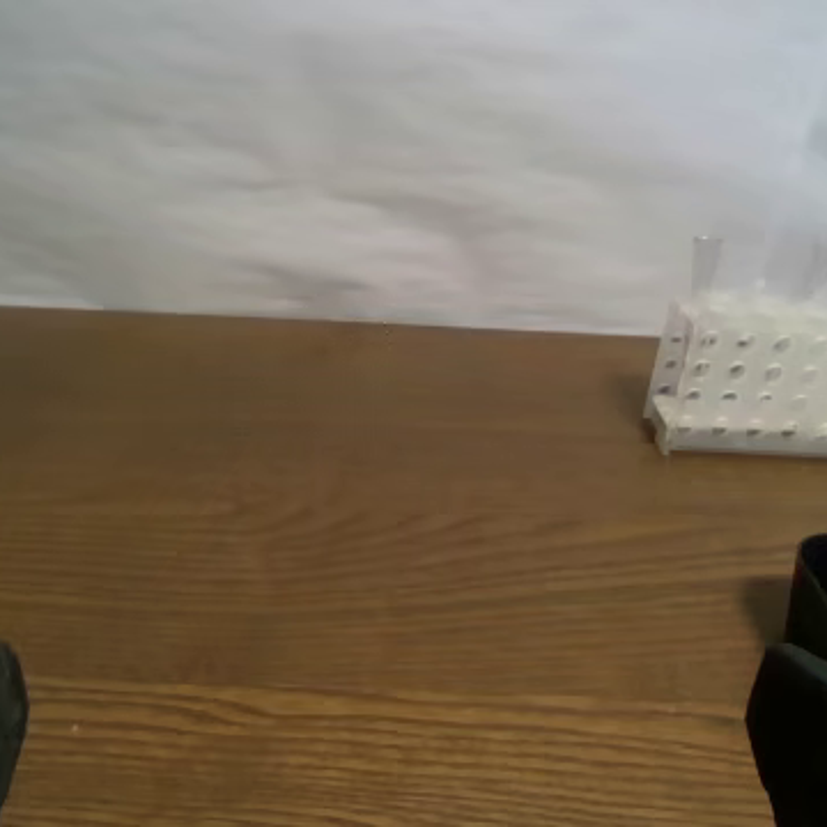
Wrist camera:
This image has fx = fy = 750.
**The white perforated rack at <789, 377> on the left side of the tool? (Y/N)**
N.

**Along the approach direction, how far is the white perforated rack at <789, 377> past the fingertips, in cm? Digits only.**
33.0

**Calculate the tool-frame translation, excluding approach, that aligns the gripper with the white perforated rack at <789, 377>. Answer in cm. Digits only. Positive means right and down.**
22.6, 9.6

